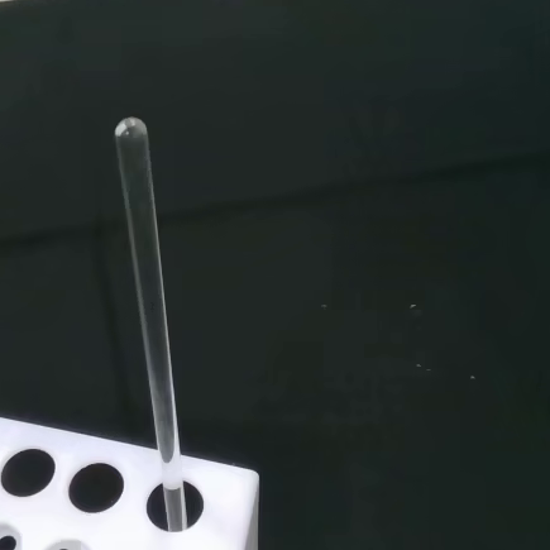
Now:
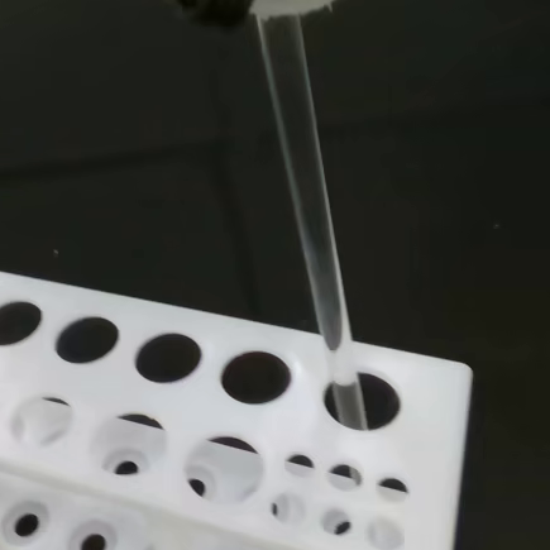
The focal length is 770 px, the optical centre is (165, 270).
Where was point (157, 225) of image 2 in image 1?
[44, 310]
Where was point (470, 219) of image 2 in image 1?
[308, 300]
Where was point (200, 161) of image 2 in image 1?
[84, 245]
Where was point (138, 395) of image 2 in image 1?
[1, 508]
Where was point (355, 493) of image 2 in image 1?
out of view
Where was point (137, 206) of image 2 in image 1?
[27, 291]
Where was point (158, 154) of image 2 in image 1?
[47, 239]
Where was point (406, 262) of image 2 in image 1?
[253, 342]
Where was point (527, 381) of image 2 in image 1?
[341, 449]
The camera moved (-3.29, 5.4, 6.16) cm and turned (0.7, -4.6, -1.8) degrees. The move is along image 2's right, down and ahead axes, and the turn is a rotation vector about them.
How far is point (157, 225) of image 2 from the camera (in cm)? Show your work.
Same point in image 1: (44, 310)
Lens distortion: small
Without the rotation = (44, 310) rotated by (-0.7, 4.6, 1.8) degrees = (105, 316)
Disparity in y = 316 − 225 = 91 px
Pixels from centre = 316 − 270 = 46 px
Depth = (focal length × move down − pixels from centre × move ahead) ÷ disparity = (770 × 5.4 − 46 × 6.16) ÷ 91 = (4158 − 283.36) ÷ 91 = 3874.64 ÷ 91 = 42.6 cm
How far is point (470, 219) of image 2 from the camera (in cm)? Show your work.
Same point in image 1: (308, 300)
Lens distortion: small
Without the rotation = (308, 300) rotated by (-0.7, 4.6, 1.8) degrees = (372, 316)
Disparity in x = 372 − 470 = -98 px
Pixels from centre = 372 − 165 = 207 px
Depth = (focal length × move right − pixels from centre × move ahead) ÷ disparity = (770 × (-3.29) − 207 × 6.16) ÷ (-98) = (-2533.3 − 1275.12) ÷ (-98) = -3808.42 ÷ (-98) = 38.9 cm
